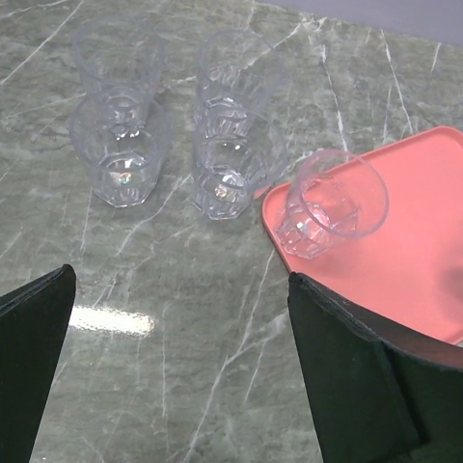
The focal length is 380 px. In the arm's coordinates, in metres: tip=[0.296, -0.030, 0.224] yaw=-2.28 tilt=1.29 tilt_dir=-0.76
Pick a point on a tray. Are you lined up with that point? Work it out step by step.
Tray: at (405, 272)
Going straight down, the gripper lands at: (151, 343)
Gap right in the picture ≈ 0.267 m
Gap up in the picture ≈ 0.082 m
Picture right, in the arm's axes = (cos(yaw), sin(yaw)) = (cos(-2.28), sin(-2.28)) = (-0.651, -0.759)
Picture up, in the arm's axes = (-sin(yaw), cos(yaw)) = (0.759, -0.651)
Move = gap right × picture right + gap up × picture up = 0.267 × (-0.651, -0.759) + 0.082 × (0.759, -0.651) = (-0.112, -0.256) m
Goal = tip + move = (0.296, -0.030) + (-0.112, -0.256) = (0.184, -0.286) m
Length of the move = √((-0.112)² + (-0.256)²) = 0.279 m
Lined up (within 0.02 m)? 0.279 ≥ 0.02, so no
